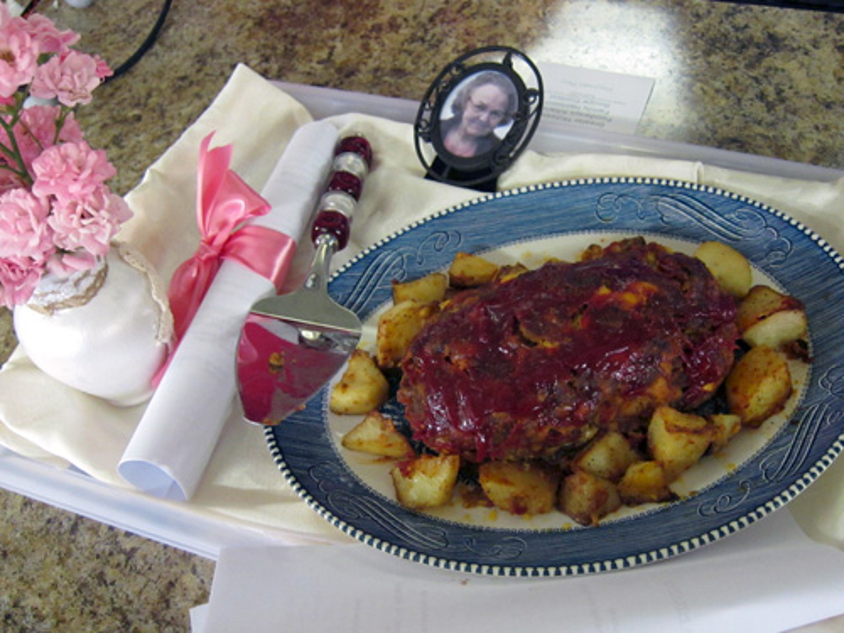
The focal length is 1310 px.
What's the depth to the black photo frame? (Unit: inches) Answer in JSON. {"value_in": 33.8}
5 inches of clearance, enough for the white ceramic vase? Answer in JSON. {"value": true}
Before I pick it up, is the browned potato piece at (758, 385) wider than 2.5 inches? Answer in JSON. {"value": false}
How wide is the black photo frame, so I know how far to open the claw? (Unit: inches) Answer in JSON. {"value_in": 2.9}
